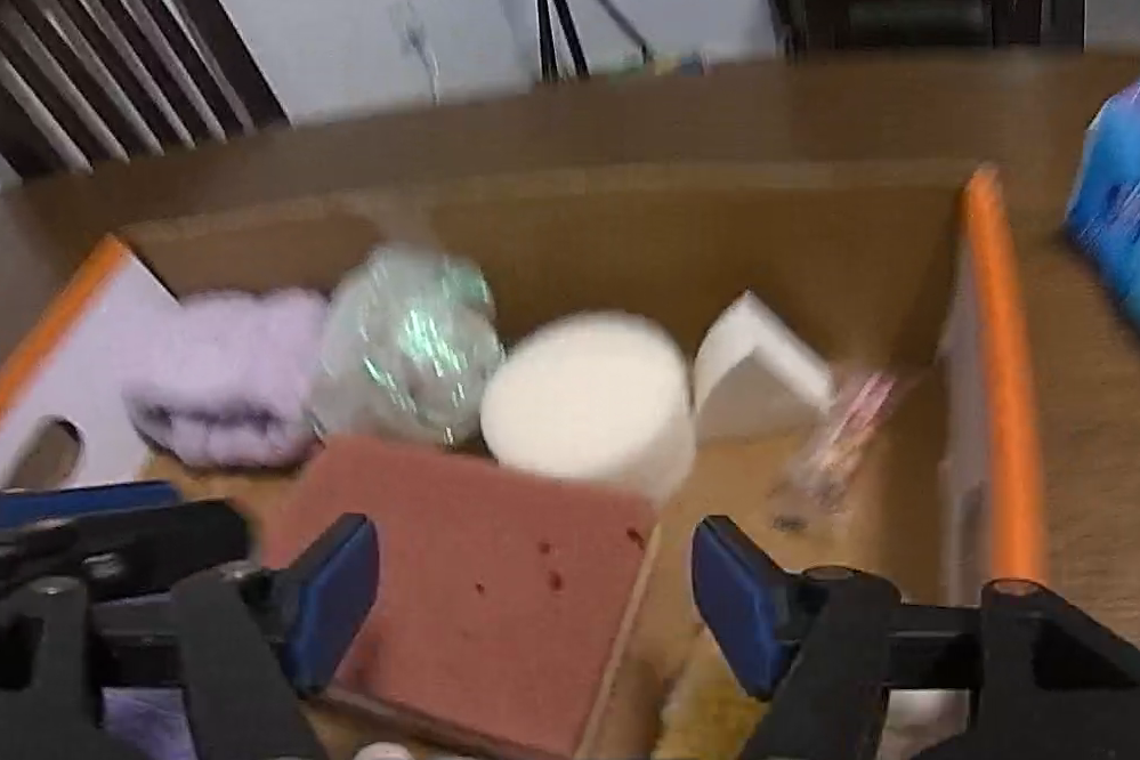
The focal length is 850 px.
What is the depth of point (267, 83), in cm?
106.4
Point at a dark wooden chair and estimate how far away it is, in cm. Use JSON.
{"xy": [79, 58], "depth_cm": 81.2}
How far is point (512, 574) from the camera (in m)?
0.195
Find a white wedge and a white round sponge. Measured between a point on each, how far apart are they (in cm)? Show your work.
White wedge: pixel (753, 366), depth ≈ 22.5 cm
White round sponge: pixel (593, 412), depth ≈ 23.1 cm
Difference across the image ≈ 4.5 cm
Depth difference = 23.1 - 22.5 = 0.6 cm
Straight-line distance = √(difference across the image² + depth difference²) = √(4.5² + 0.6²) = 4.5 cm
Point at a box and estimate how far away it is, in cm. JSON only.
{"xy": [993, 332], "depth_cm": 16.3}
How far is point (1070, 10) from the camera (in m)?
1.422
